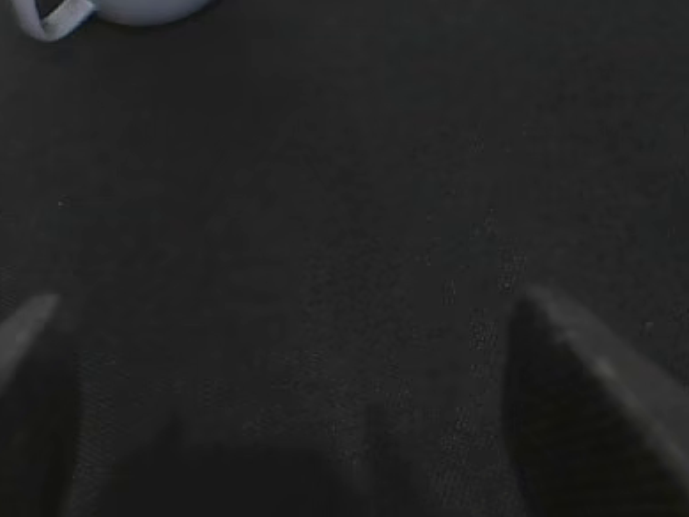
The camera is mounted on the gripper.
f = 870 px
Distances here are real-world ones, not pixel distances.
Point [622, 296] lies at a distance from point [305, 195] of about 12.5 centimetres.
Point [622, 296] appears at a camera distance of 31.9 centimetres.
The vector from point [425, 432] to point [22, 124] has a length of 22.6 centimetres.
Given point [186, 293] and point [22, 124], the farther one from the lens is point [22, 124].
